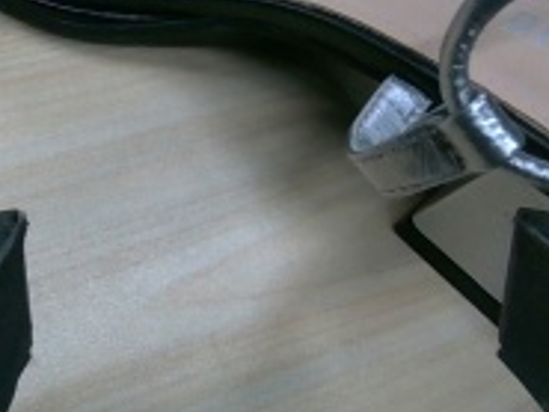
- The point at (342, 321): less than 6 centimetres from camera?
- No.
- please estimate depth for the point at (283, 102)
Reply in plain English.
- Its depth is about 17.4 centimetres.
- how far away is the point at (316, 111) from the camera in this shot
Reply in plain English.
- Roughly 17.6 centimetres.
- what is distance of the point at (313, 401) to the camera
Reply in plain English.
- The point at (313, 401) sits about 13.1 centimetres away.
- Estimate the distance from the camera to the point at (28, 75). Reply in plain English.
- It's 15.7 centimetres away.
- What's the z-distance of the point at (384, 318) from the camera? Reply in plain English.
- It's about 14.6 centimetres away.
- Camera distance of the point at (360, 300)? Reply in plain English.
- The camera is 14.6 centimetres from the point at (360, 300).
